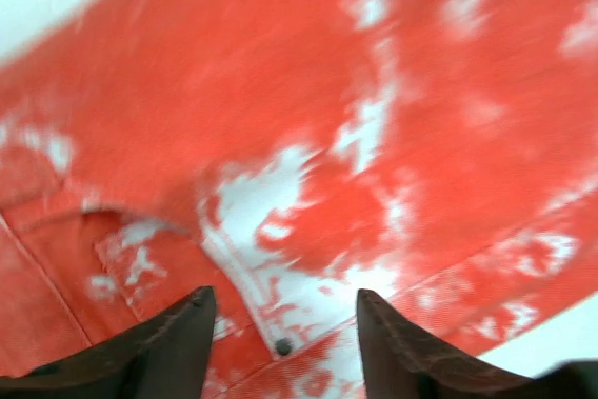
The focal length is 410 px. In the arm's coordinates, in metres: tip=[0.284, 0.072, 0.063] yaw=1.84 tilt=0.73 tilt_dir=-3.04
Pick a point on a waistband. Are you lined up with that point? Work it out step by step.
Waistband: pixel (318, 385)
Where the gripper would land, going straight down: (276, 276)
Offset right in the image ~ 0.019 m
Offset up in the image ~ -0.052 m
Image right, in the arm's axes = (cos(yaw), sin(yaw)) = (cos(1.84), sin(1.84)) = (-0.266, 0.964)
Image up, in the arm's axes = (-sin(yaw), cos(yaw)) = (-0.964, -0.266)
Move = offset right * image right + offset up * image up = 0.019 * (-0.266, 0.964) + (-0.052) * (-0.964, -0.266) = (0.045, 0.032) m
New position = tip + move = (0.284, 0.072) + (0.045, 0.032) = (0.329, 0.104) m
Length of the move = sqrt(0.045**2 + 0.032**2) = 0.055 m
Lined up (within 0.02 m)? 0.055 >= 0.02, so no
